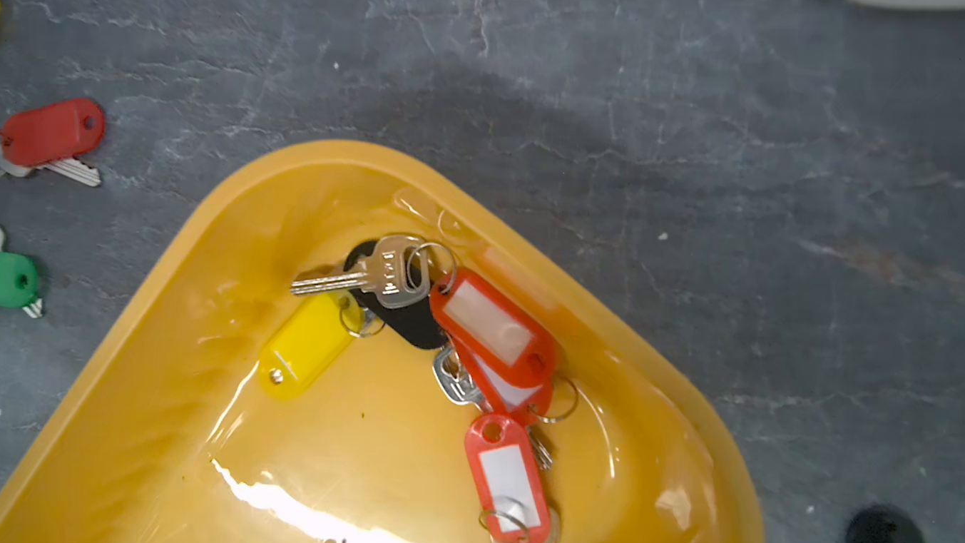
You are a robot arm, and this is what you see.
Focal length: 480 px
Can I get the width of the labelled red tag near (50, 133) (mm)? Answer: 23 mm
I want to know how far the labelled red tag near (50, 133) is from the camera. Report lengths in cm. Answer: 20.8 cm
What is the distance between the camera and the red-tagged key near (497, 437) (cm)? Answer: 16.7 cm
